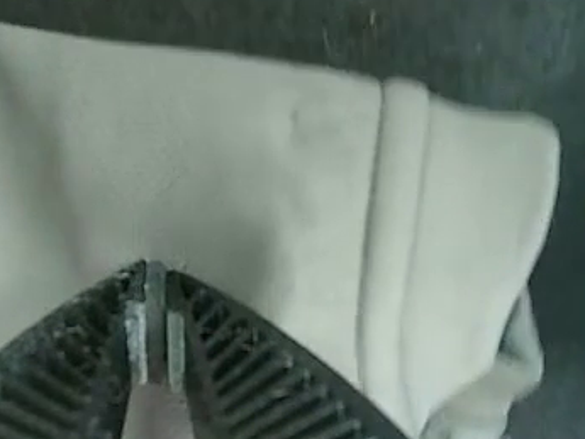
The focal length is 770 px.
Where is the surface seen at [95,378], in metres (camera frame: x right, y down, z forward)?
(-0.026, 0.021, 0.100)

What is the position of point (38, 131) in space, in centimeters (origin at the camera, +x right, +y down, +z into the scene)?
(-4.4, -1.5, 13.0)

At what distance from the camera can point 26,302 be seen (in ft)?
0.452

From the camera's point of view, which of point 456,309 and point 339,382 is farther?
point 456,309

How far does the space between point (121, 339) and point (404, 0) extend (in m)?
0.077

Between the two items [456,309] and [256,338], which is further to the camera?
[456,309]

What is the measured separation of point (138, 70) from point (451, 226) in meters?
0.062

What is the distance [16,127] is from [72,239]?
2.2 centimetres

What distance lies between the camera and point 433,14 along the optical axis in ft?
0.457

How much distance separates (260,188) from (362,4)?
0.125 feet

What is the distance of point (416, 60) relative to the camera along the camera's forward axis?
141 mm

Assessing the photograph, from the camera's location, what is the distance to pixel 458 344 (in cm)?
15.0

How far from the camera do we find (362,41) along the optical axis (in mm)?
139

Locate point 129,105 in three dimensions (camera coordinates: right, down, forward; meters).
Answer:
(-0.028, -0.019, 0.129)

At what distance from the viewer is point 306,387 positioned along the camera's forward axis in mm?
100

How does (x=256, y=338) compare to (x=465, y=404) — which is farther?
(x=465, y=404)

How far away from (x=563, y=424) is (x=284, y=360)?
0.087 meters

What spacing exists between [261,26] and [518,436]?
9.5cm

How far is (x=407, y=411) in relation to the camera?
152 mm

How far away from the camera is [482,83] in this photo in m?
0.144

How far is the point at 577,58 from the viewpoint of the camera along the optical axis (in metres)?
0.145
